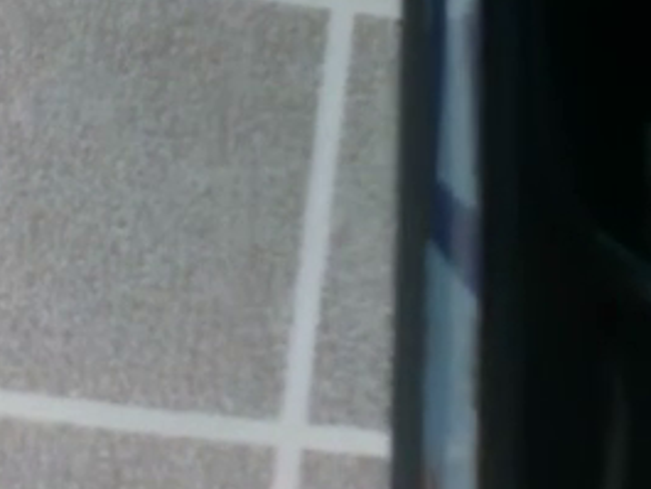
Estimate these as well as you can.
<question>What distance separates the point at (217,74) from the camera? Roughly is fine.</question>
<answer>17 cm</answer>
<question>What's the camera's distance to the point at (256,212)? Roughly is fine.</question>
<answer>18 cm</answer>
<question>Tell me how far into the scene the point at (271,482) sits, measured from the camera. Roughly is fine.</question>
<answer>18 cm</answer>
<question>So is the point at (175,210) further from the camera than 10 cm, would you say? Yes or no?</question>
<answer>Yes</answer>
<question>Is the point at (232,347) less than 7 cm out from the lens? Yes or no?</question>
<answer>No</answer>
